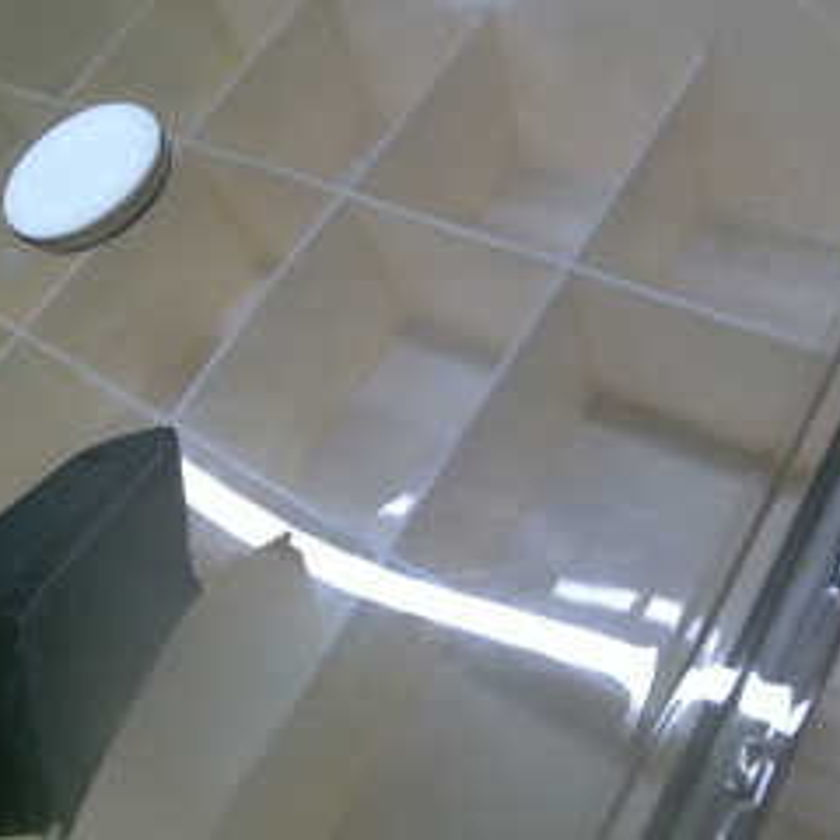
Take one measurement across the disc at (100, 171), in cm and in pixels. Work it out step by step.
Actual size ≈ 3.5 cm
Endpoints: (5, 219), (165, 139)
Apparent size = sqrt((165 - 5)^2 + (219 - 139)^2) = 179 px
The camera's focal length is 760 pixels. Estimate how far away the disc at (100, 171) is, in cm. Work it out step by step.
Depth = focal length * actual size / apparent size = 760 * 3.5 / 179 = 14.9 cm
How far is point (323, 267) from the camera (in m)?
0.173
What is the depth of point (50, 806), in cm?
6.6
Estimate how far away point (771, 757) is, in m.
0.075
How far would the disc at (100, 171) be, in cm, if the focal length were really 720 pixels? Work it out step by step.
Depth = focal length * actual size / apparent size = 720 * 3.5 / 179 = 14.1 cm
